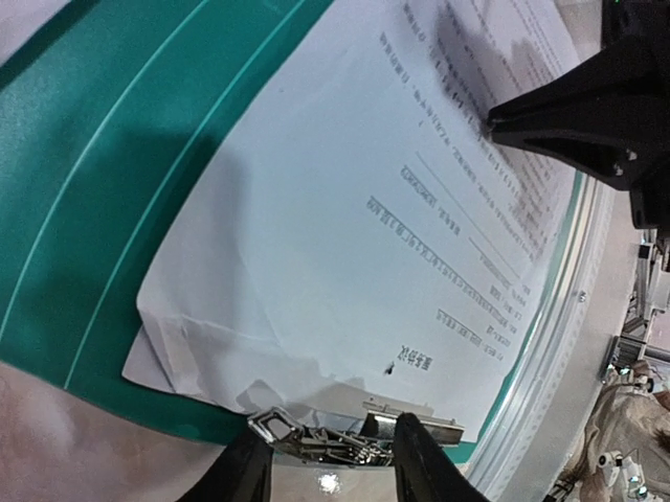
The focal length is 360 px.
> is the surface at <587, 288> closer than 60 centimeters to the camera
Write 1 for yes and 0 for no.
1
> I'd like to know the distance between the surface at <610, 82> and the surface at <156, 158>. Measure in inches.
6.2 inches
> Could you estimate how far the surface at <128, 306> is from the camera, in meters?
I'd say 0.077 meters.
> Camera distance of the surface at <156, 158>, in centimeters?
Approximately 7.5 centimeters.
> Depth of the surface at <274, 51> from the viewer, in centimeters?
About 8.6 centimeters from the camera.
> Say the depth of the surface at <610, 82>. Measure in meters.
0.098 meters.
